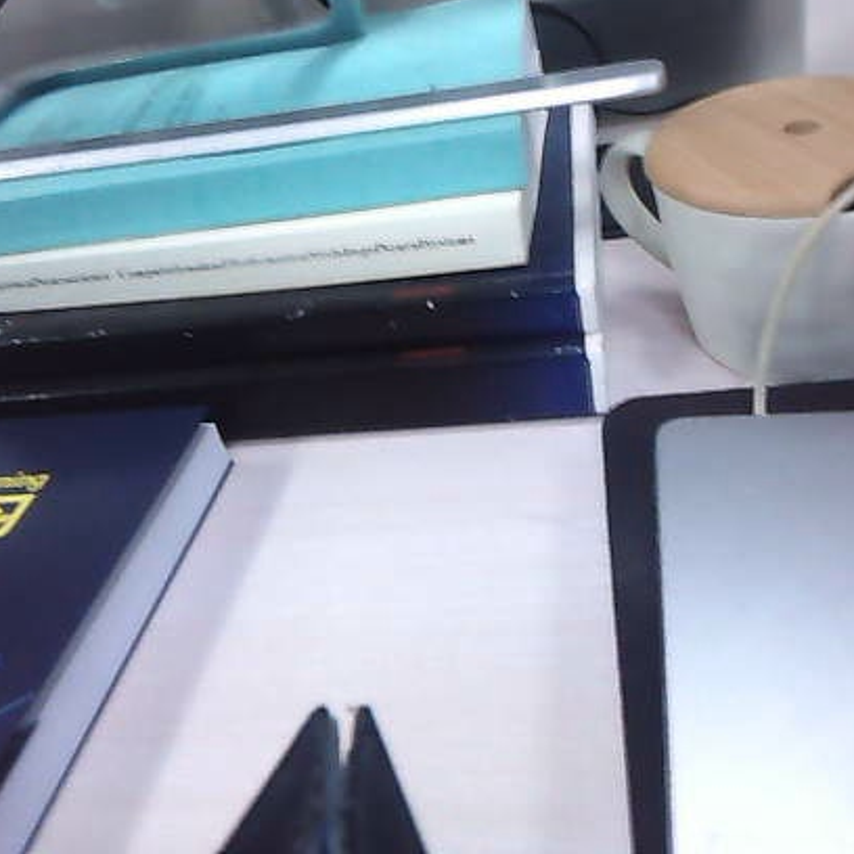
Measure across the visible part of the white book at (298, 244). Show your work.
Physical span ≈ 21.1 cm
Endpoints: (25, 311), (536, 187)
Apparent span = √((536 − 25)² + (311 − 187)²) = 526 px
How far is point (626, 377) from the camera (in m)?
0.358
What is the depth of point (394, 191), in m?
0.352
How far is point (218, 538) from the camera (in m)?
0.326
